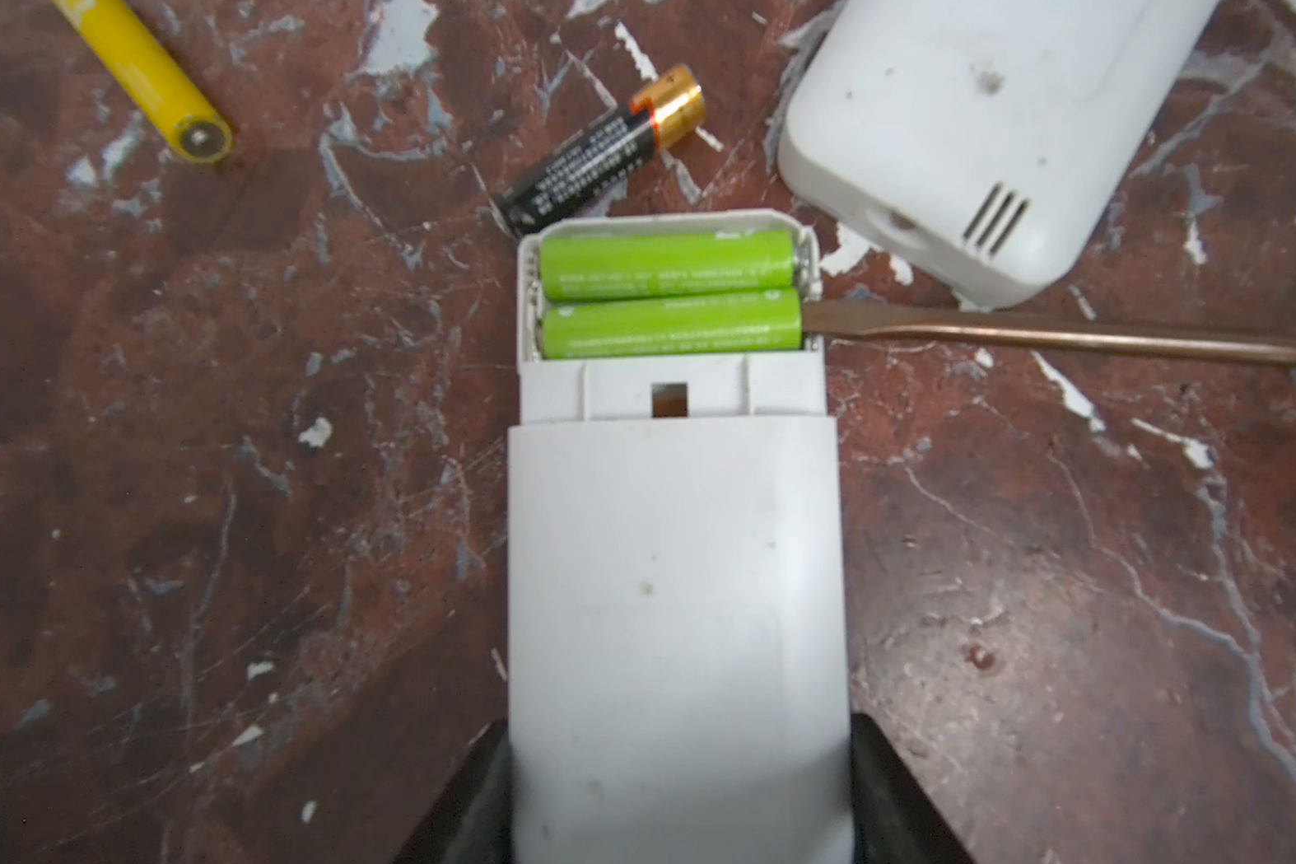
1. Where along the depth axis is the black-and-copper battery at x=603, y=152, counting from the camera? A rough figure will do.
approximately 98 millimetres
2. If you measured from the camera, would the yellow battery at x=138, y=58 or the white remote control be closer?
the white remote control
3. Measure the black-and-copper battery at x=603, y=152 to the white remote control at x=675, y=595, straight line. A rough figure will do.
approximately 72 millimetres
